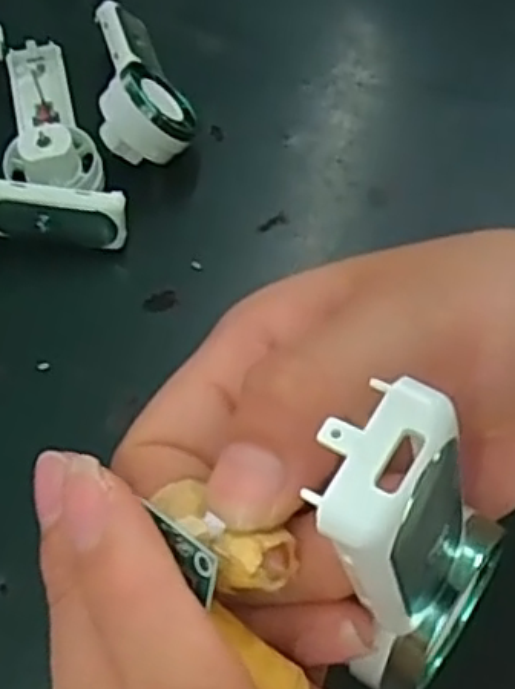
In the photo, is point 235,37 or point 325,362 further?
point 235,37

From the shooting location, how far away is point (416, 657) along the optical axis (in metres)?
0.163

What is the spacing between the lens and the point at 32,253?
35.0 cm

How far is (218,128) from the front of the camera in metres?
0.388

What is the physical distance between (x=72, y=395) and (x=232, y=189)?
11.3cm

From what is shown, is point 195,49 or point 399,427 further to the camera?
point 195,49

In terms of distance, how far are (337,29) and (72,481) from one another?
0.333 metres

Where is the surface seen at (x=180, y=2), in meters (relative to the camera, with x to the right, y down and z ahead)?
(-0.037, -0.164, 0.424)

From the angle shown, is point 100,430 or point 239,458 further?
point 100,430

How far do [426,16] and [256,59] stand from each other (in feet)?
0.276

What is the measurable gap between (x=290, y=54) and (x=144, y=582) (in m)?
0.327

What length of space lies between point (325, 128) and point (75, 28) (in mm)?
128

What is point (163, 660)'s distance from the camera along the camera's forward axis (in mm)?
125

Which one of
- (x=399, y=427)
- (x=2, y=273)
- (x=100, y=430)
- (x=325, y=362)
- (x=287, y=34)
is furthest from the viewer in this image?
(x=287, y=34)

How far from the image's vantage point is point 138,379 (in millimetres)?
326

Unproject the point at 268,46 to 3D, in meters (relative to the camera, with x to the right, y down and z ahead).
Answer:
(0.005, -0.138, 0.413)

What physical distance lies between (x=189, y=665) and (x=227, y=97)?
313 millimetres

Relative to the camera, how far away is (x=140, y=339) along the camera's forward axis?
334 mm

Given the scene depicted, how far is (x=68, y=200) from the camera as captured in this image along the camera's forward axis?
1.104 ft

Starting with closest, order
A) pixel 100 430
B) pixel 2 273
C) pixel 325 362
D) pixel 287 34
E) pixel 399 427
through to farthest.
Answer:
pixel 399 427 → pixel 325 362 → pixel 100 430 → pixel 2 273 → pixel 287 34

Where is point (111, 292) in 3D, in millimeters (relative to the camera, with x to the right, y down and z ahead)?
(-57, -20, 342)

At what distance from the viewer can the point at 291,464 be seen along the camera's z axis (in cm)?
14.2

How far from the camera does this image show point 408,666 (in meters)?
0.163
